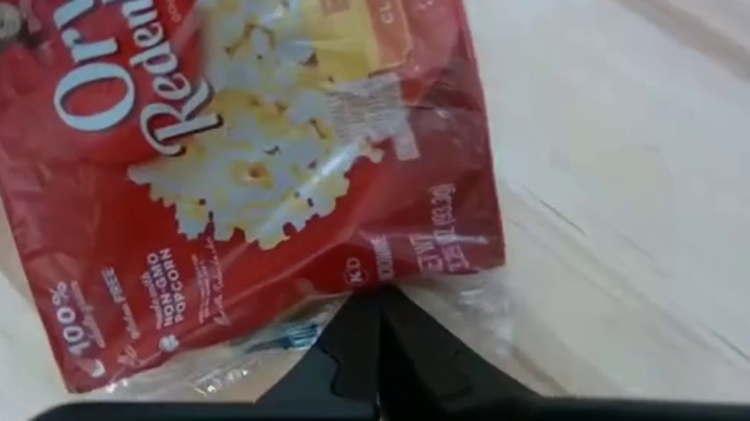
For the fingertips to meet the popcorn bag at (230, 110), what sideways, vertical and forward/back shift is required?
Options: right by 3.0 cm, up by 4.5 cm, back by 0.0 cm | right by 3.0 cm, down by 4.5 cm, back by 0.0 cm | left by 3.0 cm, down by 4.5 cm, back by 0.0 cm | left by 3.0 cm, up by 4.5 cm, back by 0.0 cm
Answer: left by 3.0 cm, up by 4.5 cm, back by 0.0 cm
